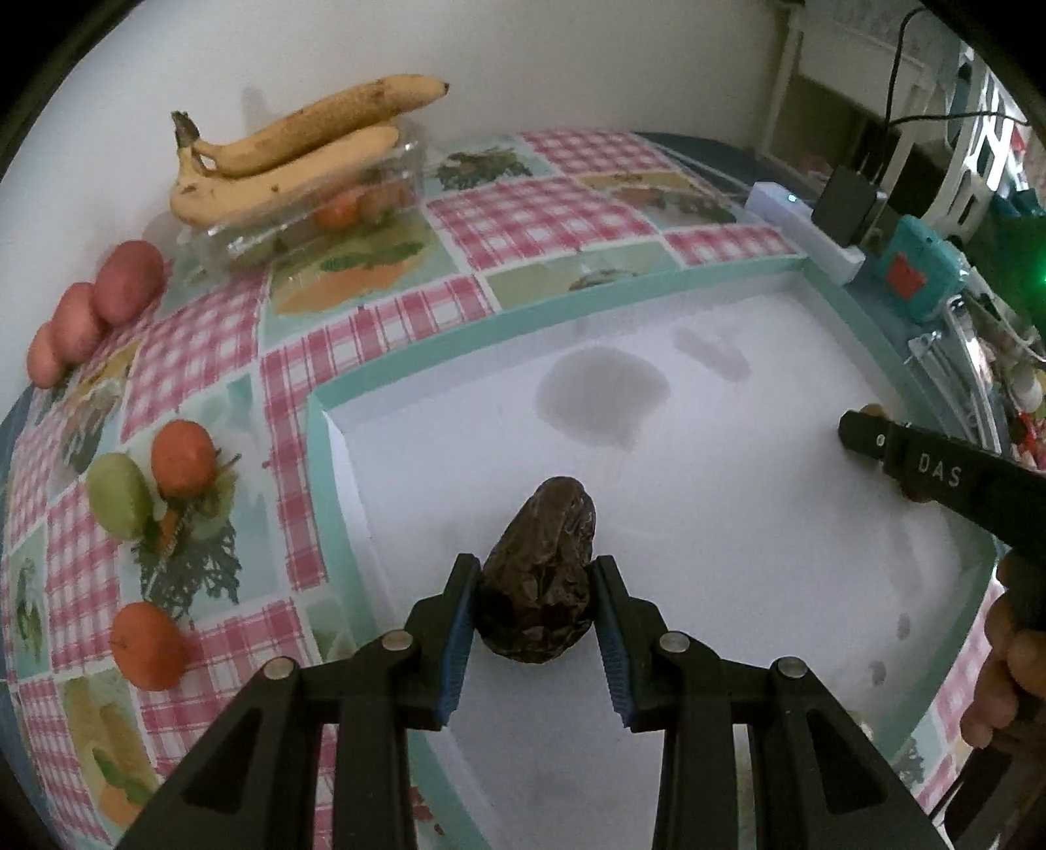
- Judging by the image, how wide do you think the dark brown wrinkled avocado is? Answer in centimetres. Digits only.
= 2.7
